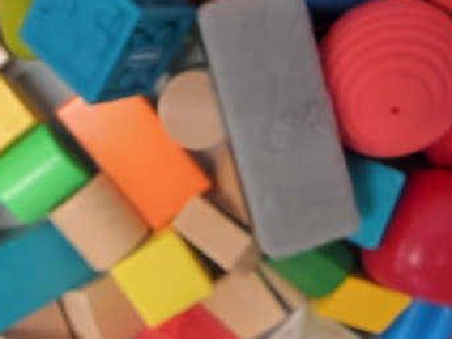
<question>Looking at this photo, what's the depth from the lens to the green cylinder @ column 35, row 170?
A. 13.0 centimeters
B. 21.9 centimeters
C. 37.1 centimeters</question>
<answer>C.</answer>
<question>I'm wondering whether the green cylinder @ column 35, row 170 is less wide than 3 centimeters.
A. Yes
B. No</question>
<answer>B.</answer>
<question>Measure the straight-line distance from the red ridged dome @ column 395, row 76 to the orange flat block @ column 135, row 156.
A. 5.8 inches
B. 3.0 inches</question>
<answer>A.</answer>
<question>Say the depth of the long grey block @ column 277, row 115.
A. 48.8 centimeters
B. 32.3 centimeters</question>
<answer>B.</answer>
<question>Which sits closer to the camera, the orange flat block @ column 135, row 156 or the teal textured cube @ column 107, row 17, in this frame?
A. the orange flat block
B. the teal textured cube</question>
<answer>B.</answer>
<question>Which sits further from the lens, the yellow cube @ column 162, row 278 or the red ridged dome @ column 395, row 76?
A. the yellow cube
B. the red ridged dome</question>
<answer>A.</answer>
